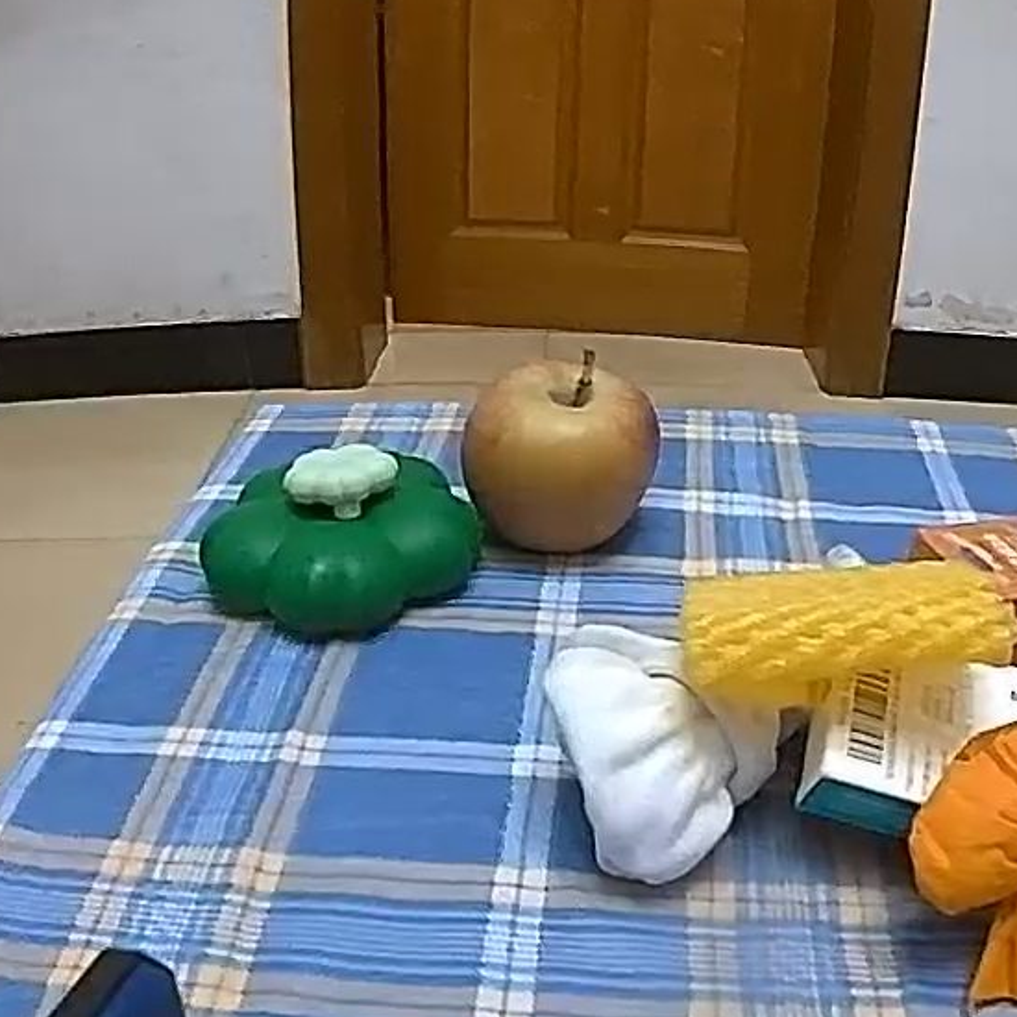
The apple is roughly 6.5 cm across.
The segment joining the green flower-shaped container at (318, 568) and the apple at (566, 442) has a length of 9.0 cm.
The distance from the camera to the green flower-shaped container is 34.1 cm.
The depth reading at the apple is 36.9 cm.
